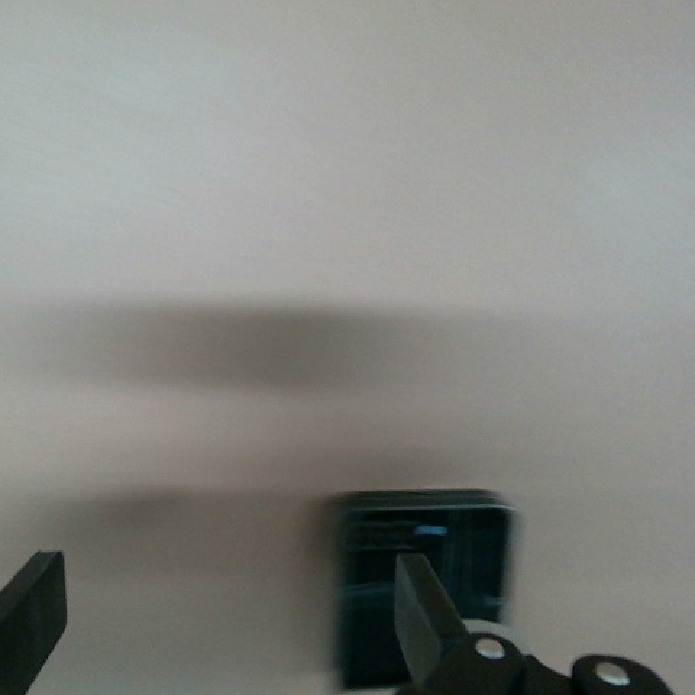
Input: Is the black flip phone still farther away than 3 cm along the line the tool tip is pointing?
Output: yes
Input: Need the left-right offset of the black flip phone wrt the fingertips. Answer in cm.
Output: 8.7 cm to the right
